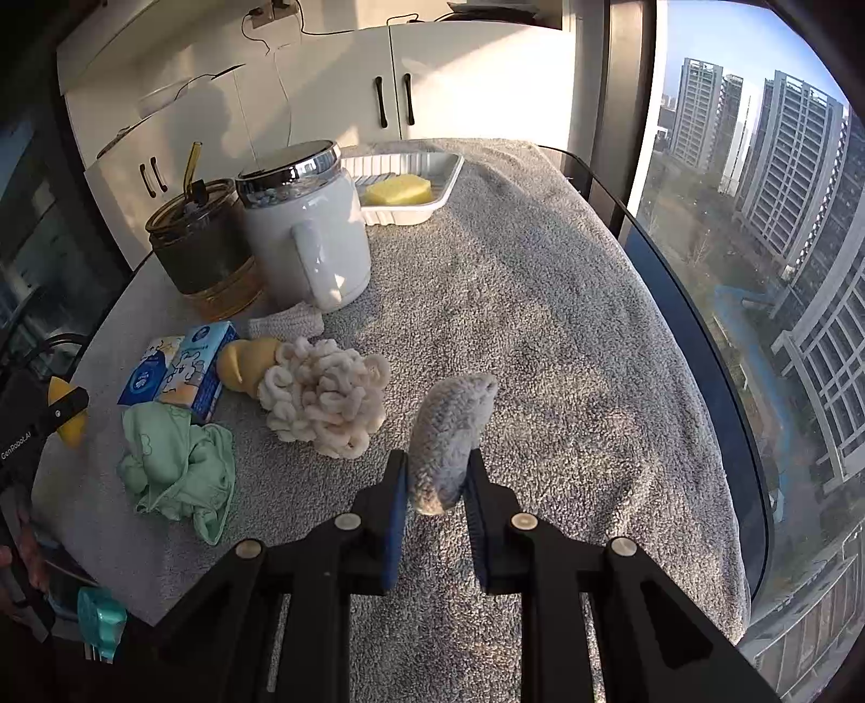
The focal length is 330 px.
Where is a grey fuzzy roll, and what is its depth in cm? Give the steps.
Location: (452, 438)
Edges: (417, 512), (469, 374)
Size in pixels = √((469 - 417)² + (512 - 374)²) = 147 px
Real size ≈ 5.1 cm
Depth = focal length × real size / size in pixels = 330 × 5.1 / 147 = 11.4 cm
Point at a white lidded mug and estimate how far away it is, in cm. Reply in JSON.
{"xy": [308, 238], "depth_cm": 17.1}
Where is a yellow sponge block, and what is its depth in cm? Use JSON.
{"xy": [399, 191], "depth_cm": 31.6}
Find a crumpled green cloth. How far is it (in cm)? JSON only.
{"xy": [179, 465], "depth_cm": 12.6}
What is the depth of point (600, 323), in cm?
22.6
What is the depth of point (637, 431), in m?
0.173
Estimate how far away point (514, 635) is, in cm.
11.6
